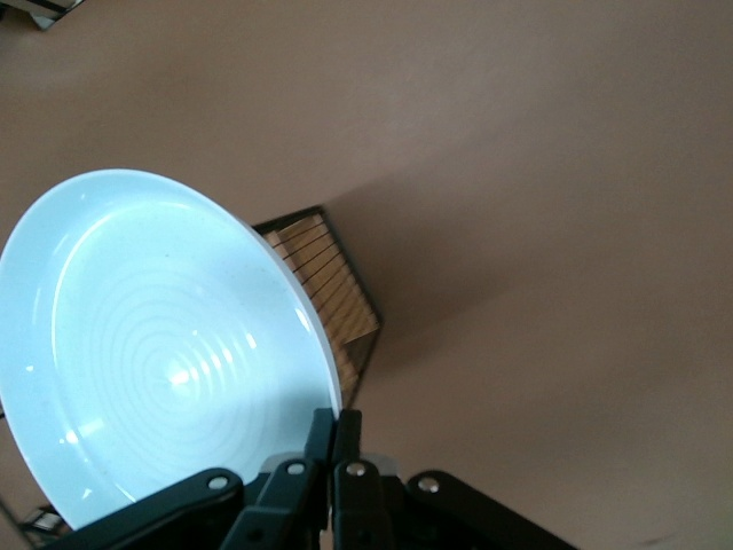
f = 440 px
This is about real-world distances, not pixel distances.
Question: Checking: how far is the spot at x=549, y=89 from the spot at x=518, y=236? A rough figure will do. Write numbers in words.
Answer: Fifteen centimetres.

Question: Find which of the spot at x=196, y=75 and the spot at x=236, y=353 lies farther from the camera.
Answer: The spot at x=196, y=75.

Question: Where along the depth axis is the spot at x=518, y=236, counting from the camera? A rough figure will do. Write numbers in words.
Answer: Forty-nine centimetres.

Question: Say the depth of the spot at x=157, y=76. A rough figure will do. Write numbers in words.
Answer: Fifty-one centimetres.

